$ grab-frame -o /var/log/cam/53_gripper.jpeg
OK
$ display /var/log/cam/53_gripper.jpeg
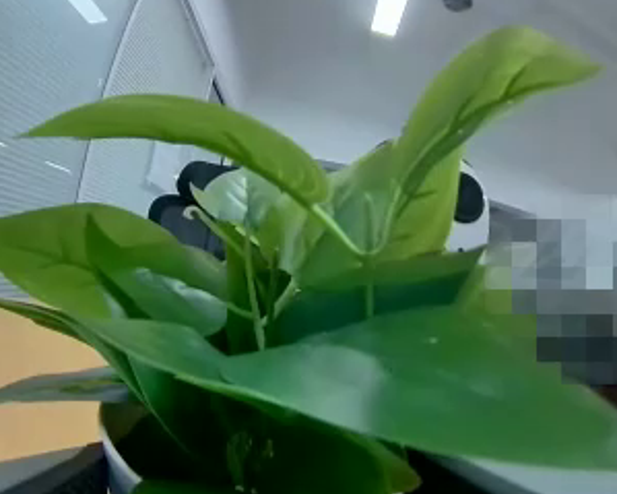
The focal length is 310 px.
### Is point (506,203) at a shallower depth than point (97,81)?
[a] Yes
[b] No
b

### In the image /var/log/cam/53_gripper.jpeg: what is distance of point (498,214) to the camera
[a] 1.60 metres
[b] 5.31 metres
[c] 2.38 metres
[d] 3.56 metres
d

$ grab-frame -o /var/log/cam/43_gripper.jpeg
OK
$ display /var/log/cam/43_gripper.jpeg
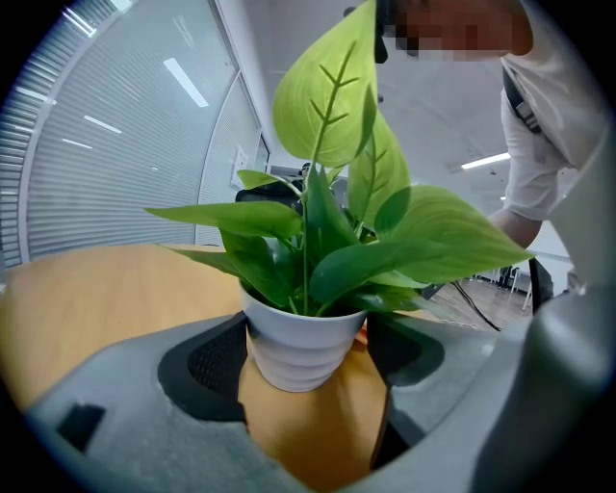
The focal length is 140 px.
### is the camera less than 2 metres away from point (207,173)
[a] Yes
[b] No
a

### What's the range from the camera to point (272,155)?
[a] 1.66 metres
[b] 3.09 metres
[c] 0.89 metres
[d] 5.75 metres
b

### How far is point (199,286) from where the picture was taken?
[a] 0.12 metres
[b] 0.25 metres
b

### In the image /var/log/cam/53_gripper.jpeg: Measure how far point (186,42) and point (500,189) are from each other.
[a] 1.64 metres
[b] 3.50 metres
b

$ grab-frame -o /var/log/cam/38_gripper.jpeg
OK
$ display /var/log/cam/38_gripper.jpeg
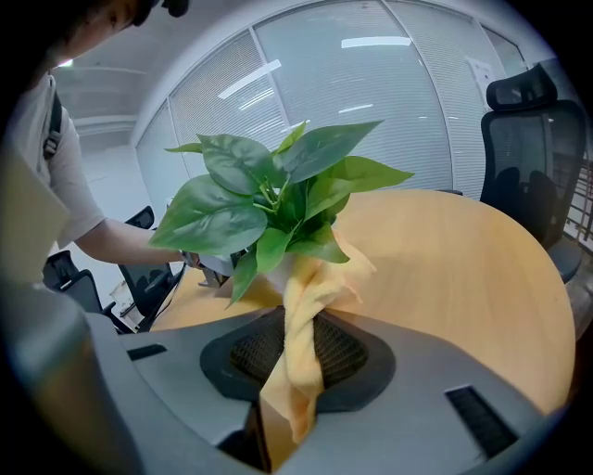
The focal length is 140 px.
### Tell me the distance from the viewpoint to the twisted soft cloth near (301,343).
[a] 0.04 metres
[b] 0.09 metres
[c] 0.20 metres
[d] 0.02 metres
b

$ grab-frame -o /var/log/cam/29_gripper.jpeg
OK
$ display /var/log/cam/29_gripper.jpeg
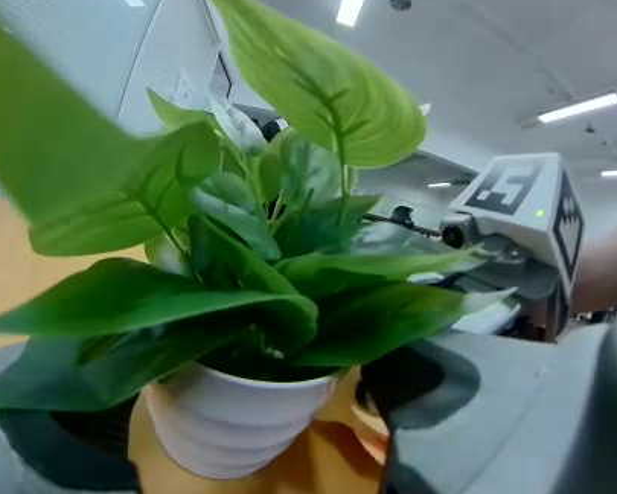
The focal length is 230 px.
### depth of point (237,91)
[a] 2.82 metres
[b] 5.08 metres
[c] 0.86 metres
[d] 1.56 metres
a

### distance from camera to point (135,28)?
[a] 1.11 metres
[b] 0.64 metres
b

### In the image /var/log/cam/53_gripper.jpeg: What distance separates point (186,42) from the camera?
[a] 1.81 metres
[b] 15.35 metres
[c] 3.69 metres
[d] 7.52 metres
a

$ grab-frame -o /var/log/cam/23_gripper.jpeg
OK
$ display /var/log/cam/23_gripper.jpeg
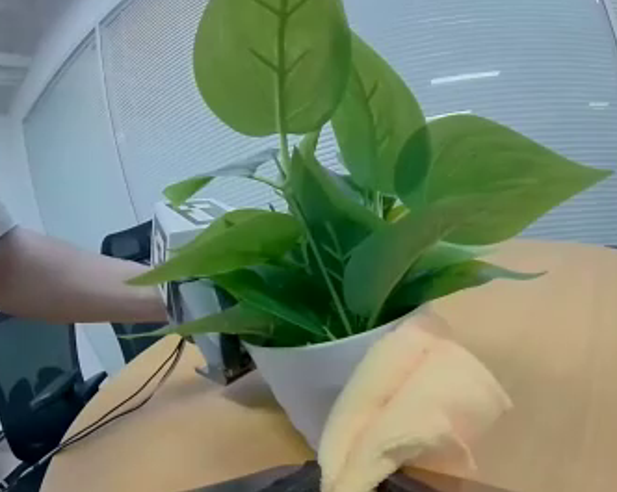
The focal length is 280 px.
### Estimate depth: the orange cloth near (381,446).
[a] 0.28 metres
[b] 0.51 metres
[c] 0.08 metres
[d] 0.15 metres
c

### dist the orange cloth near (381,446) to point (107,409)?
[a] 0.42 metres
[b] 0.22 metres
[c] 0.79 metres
a

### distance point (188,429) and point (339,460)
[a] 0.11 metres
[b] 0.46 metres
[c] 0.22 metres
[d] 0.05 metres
c

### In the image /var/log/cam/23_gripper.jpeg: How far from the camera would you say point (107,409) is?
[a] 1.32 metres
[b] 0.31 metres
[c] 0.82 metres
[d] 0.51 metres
b

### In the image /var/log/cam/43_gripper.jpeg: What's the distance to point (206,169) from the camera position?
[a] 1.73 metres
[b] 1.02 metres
b

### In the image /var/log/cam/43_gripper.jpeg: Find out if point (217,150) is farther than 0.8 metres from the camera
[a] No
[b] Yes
b

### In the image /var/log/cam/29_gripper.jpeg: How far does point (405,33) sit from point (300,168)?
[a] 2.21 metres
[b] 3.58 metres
b

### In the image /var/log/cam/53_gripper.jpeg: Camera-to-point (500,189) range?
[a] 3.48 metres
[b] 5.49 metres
a

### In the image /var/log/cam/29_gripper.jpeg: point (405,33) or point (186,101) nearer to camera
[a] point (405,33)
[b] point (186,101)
b

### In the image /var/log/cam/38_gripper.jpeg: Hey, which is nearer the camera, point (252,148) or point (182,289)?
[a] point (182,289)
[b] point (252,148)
b

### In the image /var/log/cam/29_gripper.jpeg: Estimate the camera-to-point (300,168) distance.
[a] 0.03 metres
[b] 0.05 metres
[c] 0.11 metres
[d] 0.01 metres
c

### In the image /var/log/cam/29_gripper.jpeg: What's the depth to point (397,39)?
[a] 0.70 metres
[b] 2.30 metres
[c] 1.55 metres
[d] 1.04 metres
b

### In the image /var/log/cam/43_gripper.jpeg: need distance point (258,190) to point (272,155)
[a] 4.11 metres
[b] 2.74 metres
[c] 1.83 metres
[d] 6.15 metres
b

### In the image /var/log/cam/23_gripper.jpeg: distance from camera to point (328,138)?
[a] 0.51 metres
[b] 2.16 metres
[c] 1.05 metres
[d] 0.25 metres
c

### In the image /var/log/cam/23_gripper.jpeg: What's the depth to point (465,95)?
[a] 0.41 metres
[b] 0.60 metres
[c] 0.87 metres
c

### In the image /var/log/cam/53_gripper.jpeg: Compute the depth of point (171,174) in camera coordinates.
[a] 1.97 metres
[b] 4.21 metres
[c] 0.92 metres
a

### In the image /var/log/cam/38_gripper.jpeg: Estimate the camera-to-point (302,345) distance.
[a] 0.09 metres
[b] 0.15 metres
a

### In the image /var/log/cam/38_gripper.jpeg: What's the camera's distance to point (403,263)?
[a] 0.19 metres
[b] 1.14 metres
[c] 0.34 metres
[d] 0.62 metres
a

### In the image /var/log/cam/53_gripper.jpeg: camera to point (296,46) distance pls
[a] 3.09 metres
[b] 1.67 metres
a

